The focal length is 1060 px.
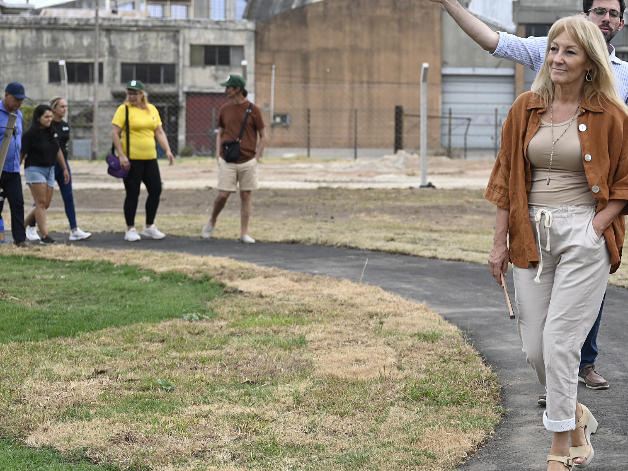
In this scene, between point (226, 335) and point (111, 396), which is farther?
point (226, 335)

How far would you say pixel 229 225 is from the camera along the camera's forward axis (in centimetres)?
1438

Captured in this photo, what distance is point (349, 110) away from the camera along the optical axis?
163 feet

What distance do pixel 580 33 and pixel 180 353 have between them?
3.44 metres

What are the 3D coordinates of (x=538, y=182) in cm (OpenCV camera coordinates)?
(89, -21, 418)

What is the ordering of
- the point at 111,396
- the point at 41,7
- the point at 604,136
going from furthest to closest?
the point at 41,7
the point at 111,396
the point at 604,136

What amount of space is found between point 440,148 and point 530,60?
39757 mm

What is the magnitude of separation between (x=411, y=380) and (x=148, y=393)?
1.39m

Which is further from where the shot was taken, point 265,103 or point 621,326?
point 265,103

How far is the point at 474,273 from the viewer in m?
10.3

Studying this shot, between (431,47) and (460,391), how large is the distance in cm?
4620

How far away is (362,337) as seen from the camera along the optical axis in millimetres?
7013

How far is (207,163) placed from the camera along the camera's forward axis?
35.8 m

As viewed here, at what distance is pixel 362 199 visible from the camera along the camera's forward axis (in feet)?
65.2

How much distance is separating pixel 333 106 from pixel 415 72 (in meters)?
4.22

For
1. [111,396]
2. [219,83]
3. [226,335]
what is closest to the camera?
[111,396]

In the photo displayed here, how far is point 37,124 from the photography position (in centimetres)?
1211

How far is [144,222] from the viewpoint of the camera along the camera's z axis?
15.0m

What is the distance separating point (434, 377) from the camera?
589 cm

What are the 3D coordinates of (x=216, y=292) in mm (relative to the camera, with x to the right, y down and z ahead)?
(-798, 470, 8954)

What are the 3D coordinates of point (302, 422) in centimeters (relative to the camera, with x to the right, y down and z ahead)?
(-5, 87, 504)

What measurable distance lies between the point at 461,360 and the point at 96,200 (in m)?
14.8

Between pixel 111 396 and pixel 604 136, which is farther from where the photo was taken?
pixel 111 396
